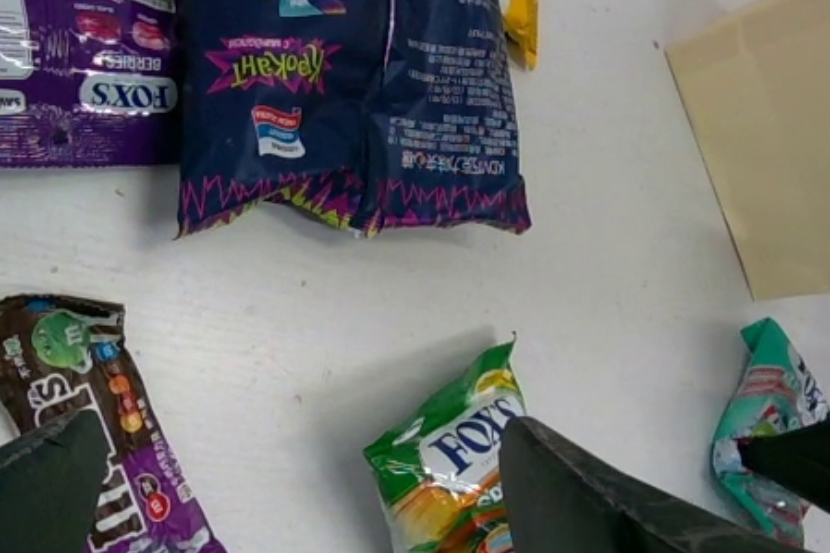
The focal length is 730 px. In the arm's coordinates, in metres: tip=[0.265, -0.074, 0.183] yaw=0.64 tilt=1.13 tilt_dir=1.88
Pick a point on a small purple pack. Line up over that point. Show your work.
Small purple pack: pixel (8, 23)
Where the gripper would land: (74, 440)
Gap right in the picture: about -0.042 m
Gap up in the picture: about 0.147 m
Picture right, in the arm's axes = (cos(yaw), sin(yaw)) = (cos(0.64), sin(0.64)) = (0.802, 0.597)
Picture up, in the arm's axes = (-sin(yaw), cos(yaw)) = (-0.597, 0.802)
Move = gap right * picture right + gap up * picture up = -0.042 * (0.802, 0.597) + 0.147 * (-0.597, 0.802) = (-0.121, 0.093) m
New position = tip + move = (0.265, -0.074) + (-0.121, 0.093) = (0.144, 0.019) m
Distance to move = sqrt((-0.121)^2 + 0.093^2) = 0.153 m
Lined up already (within 0.02 m)? 0.153 >= 0.02, so no
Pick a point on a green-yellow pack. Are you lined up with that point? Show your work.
Green-yellow pack: pixel (435, 463)
Where the gripper would land: (74, 440)
Gap right in the picture: about 0.149 m
Gap up in the picture: about -0.009 m
Picture right, in the arm's axes = (cos(yaw), sin(yaw)) = (cos(0.64), sin(0.64)) = (0.802, 0.597)
Picture up, in the arm's axes = (-sin(yaw), cos(yaw)) = (-0.597, 0.802)
Move = gap right * picture right + gap up * picture up = 0.149 * (0.802, 0.597) + (-0.009) * (-0.597, 0.802) = (0.125, 0.082) m
New position = tip + move = (0.265, -0.074) + (0.125, 0.082) = (0.390, 0.008) m
Distance to move = sqrt(0.125^2 + 0.082^2) = 0.149 m
Lined up (within 0.02 m)? 0.149 >= 0.02, so no
